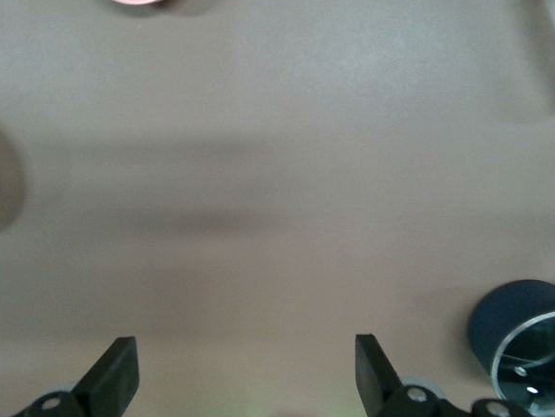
1. The spot at (221, 288) — depth? Roughly is fine. Reply in plain English.
From the lens, the spot at (221, 288) is about 55 centimetres away.
2. In this image, is the spot at (195, 345) over 100 centimetres away from the camera? Write 1 for yes and 0 for no.
0
3. Let me know the depth of the spot at (228, 235). Roughly is fine. Reply in plain English.
The camera's distance to the spot at (228, 235) comes out to 53 centimetres.
4. I'd like the distance from the camera to the spot at (166, 214). Roughly is fine. Reply in plain English.
The camera is separated from the spot at (166, 214) by 52 centimetres.
5. Not the pixel distance, the real one: how far is the spot at (199, 283) from the spot at (195, 345)? Roughly is fine. Reply in plain English.
distance from the spot at (199, 283) to the spot at (195, 345) is roughly 11 centimetres
6. In three-dimensional space, how far apart are the spot at (90, 230) and the spot at (228, 235)? Roughly is fine. Reply in plain English.
A straight line from the spot at (90, 230) to the spot at (228, 235) would be 21 centimetres long.
7. the spot at (388, 151) further than 110 centimetres from cam
Write 1 for yes and 0 for no.
0
